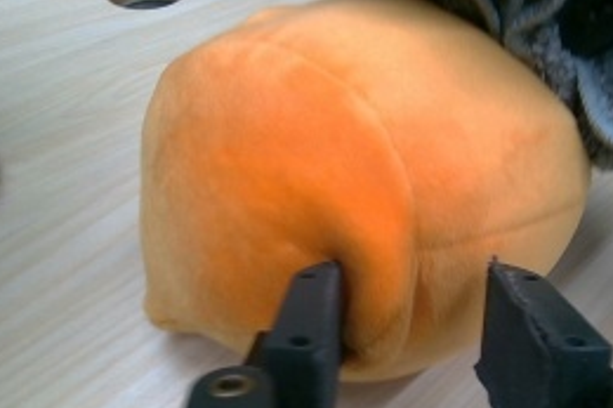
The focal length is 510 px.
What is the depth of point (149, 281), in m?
0.17
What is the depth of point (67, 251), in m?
0.20
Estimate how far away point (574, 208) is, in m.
0.14
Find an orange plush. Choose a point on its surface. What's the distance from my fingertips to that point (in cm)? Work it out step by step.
Where the fingertips would meet: at (413, 315), depth ≈ 11.4 cm
Orange plush: at (361, 142), depth ≈ 9.6 cm
Forward = object depth − fingertip depth = 9.6 − 11.4 = -1.8 cm
Right of the fingertips ≈ -1.1 cm
Down from the fingertips ≈ -3.3 cm
Straight-line distance = √(forward² + right² + down²) = √((-1.8)² + (-1.1)² + (-3.3)²) = 3.9 cm
